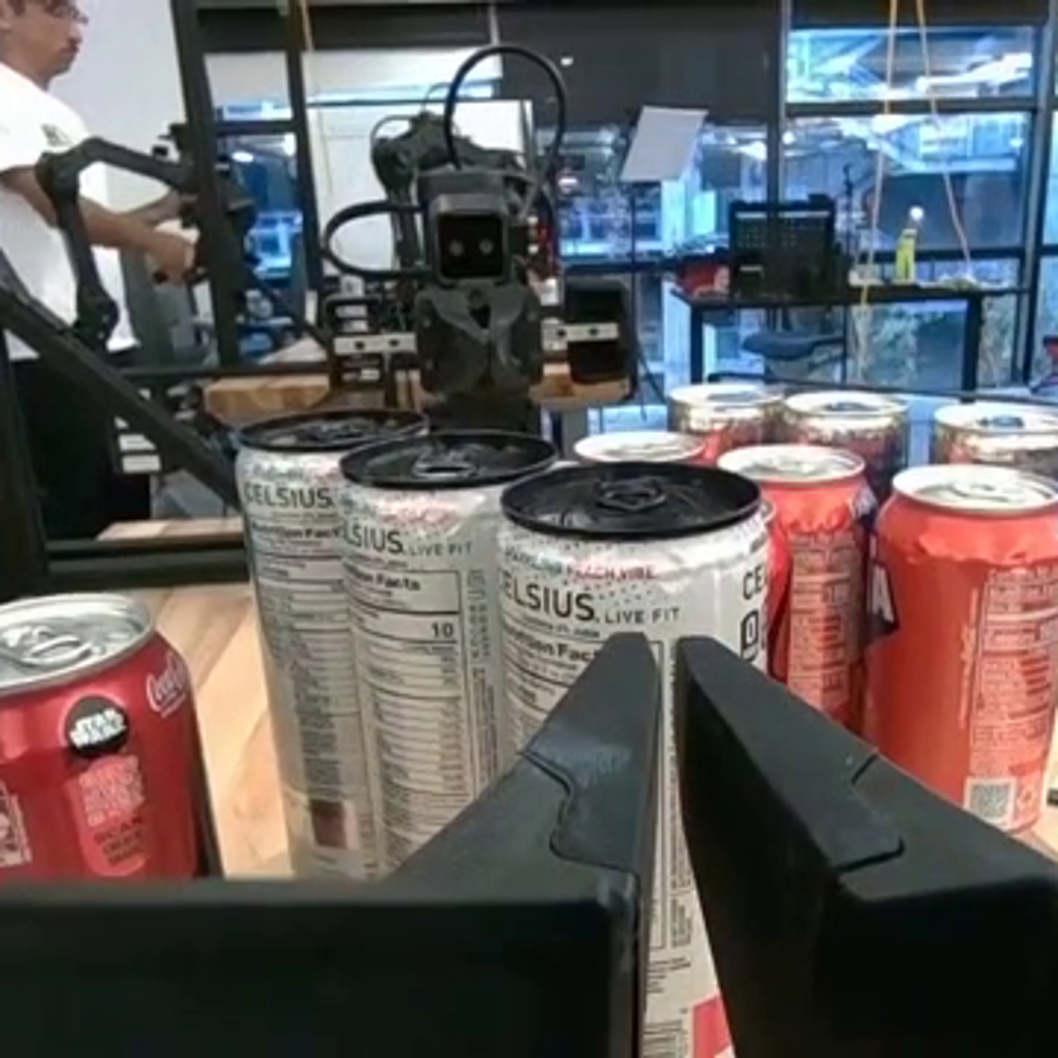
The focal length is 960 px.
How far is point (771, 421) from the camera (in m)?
0.415
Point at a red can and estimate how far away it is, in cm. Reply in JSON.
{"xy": [39, 730], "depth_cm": 20.3}
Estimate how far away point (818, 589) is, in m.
0.338
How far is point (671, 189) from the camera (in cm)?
462.7
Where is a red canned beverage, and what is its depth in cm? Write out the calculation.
Location: (809, 474)
Endpoints: (787, 444), (854, 721)
Size in the image = sqrt((854 - 787)^2 + (721 - 444)^2) = 285 px
Actual size: about 10.7 cm
Distance from the camera = focal length * actual size / size in the image = 960 * 10.7 / 285 = 36.0 cm
